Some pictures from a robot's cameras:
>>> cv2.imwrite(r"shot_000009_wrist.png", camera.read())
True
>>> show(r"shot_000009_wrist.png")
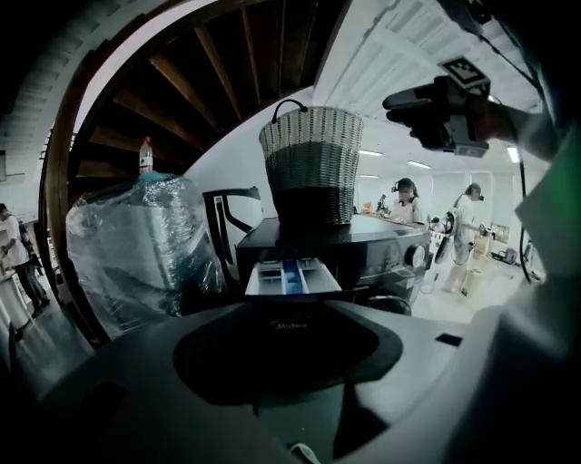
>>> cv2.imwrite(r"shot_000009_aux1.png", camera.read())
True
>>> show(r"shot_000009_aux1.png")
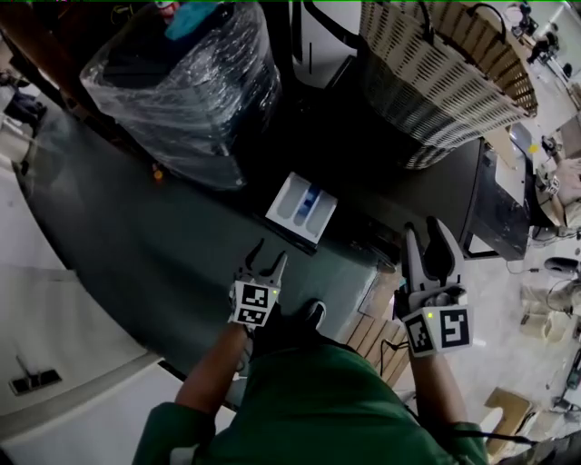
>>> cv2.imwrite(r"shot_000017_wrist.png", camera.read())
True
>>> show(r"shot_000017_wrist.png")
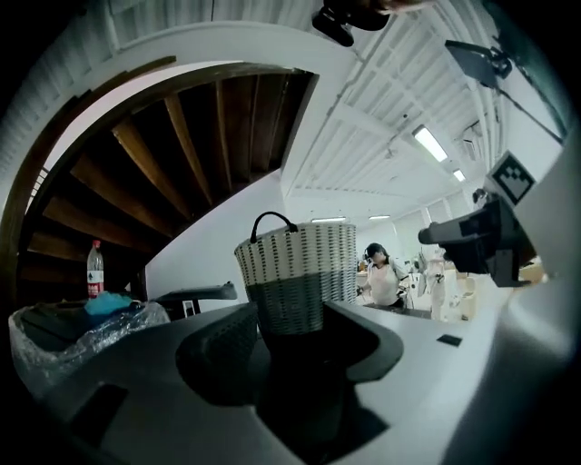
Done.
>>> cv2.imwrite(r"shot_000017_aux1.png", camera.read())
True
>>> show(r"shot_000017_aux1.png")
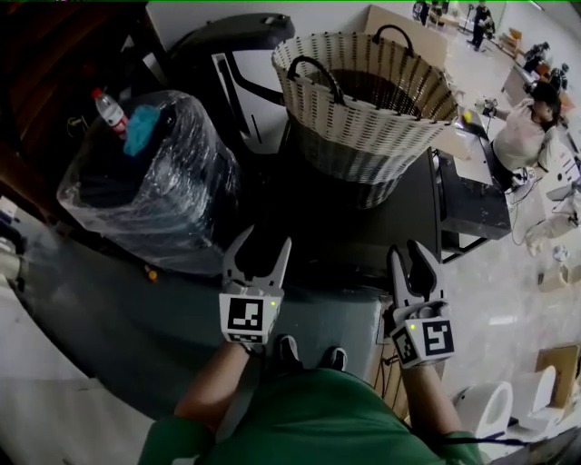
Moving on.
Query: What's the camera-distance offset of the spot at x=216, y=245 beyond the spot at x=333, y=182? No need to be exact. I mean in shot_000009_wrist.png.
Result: 69 centimetres
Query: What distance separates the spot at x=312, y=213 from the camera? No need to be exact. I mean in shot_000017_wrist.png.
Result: 407 centimetres
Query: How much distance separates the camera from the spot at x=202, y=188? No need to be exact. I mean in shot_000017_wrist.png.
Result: 110 centimetres
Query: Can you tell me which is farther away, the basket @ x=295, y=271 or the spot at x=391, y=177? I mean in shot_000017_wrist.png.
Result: the spot at x=391, y=177
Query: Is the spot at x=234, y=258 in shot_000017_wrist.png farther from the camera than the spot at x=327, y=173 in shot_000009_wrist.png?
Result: yes
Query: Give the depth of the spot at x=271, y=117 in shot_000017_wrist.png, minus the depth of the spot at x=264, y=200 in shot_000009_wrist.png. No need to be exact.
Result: -70 centimetres
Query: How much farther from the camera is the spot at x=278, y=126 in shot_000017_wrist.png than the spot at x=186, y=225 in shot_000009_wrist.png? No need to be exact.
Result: 78 centimetres
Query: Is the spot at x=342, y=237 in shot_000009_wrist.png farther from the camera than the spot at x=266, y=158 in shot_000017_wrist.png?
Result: no
